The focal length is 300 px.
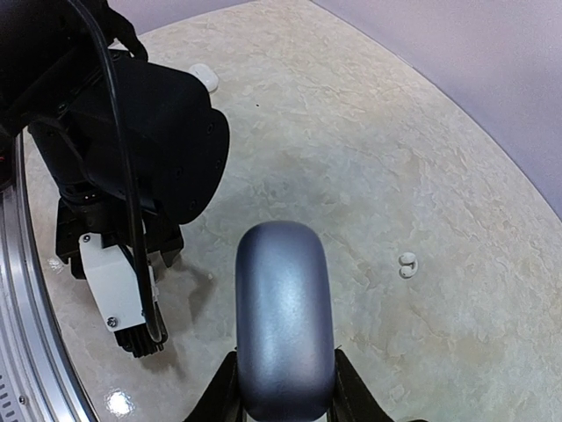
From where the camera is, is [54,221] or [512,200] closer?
[54,221]

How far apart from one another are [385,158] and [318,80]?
0.180 metres

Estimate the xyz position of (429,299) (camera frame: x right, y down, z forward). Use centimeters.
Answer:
(16.7, 10.1, 30.0)

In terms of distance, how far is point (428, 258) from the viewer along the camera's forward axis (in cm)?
32.4

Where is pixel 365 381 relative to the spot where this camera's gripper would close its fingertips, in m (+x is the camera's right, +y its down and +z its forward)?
(0.081, 0.117, 0.162)

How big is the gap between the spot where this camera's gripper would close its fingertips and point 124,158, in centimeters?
9.2

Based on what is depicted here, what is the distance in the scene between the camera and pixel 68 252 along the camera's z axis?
0.597 ft

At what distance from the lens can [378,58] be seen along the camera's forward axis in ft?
1.704

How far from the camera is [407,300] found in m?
0.299

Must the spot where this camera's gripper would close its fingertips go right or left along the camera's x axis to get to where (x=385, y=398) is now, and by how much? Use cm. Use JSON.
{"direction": "right", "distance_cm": 10.2}

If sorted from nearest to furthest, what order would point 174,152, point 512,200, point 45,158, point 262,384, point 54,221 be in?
point 262,384 < point 174,152 < point 45,158 < point 54,221 < point 512,200

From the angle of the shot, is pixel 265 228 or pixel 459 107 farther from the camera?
pixel 459 107

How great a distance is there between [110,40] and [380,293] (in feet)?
1.052

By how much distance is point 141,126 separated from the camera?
3.72 inches

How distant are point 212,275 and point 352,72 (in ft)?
1.349

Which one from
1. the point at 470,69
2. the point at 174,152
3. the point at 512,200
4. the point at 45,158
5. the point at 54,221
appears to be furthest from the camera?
the point at 470,69

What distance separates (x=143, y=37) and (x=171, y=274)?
1.680ft

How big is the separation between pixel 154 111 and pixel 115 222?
0.406ft

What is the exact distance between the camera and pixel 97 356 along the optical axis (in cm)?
24.0

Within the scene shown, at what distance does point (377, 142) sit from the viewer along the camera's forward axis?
1.326 feet

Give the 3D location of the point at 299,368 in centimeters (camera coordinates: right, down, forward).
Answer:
(0.4, 3.9, 6.6)

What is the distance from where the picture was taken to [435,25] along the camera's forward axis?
0.443 m

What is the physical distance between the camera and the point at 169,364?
24.8 centimetres

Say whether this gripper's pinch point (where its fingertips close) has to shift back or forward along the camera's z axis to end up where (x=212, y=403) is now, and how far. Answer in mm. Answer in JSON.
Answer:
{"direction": "back", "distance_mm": 31}

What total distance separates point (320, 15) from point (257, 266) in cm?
70.4

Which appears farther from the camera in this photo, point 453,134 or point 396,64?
point 396,64

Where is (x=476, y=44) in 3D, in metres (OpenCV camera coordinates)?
(0.343, -0.292, 0.396)
